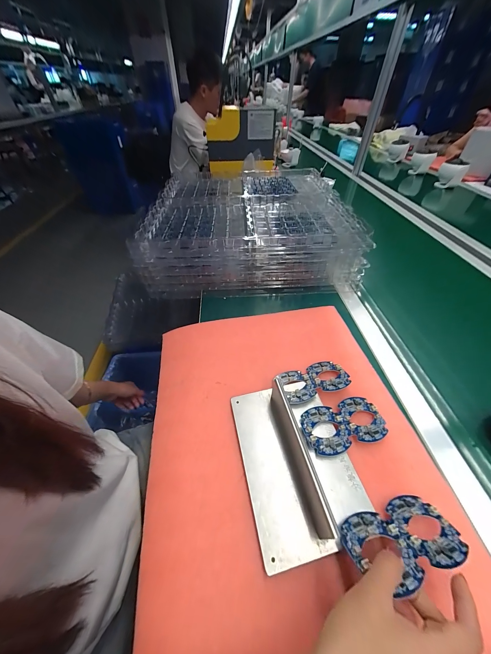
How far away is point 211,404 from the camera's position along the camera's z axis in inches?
14.41

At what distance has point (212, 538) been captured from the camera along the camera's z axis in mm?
261

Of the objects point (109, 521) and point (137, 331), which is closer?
point (109, 521)

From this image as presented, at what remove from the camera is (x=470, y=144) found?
1.260m

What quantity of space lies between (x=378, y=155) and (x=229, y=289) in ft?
7.681

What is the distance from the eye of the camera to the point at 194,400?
37.4 centimetres

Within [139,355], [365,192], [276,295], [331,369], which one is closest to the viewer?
[331,369]

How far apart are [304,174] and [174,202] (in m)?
0.543

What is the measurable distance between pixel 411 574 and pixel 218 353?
0.359 m

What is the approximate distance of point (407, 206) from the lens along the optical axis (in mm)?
1017

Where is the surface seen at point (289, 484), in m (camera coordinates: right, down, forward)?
(0.055, 0.199, 0.285)

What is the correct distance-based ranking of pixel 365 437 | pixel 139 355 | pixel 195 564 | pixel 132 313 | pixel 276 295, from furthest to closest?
pixel 132 313, pixel 139 355, pixel 276 295, pixel 365 437, pixel 195 564

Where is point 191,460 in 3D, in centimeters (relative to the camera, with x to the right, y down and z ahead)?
(-7.5, 18.5, 31.2)

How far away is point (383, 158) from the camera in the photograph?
1941mm

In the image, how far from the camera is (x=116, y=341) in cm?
99.6

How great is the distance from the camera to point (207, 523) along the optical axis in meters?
0.270

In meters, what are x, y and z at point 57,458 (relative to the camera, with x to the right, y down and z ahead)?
(-0.198, 0.138, 0.238)

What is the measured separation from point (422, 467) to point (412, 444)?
0.029 meters

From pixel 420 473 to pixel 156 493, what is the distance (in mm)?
351

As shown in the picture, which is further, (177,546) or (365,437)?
(365,437)

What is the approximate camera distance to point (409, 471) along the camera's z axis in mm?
304

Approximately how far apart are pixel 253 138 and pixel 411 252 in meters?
0.955
